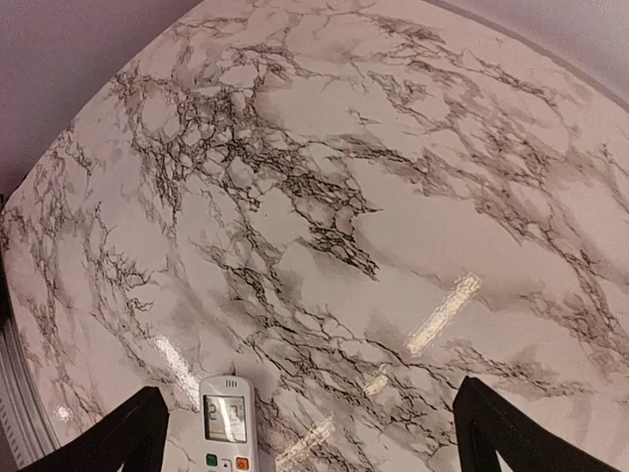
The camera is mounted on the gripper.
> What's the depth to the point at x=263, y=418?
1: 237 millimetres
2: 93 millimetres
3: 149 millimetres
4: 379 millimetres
1
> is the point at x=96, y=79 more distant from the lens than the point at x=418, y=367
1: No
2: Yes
2
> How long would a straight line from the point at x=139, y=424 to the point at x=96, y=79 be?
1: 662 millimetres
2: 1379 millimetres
1
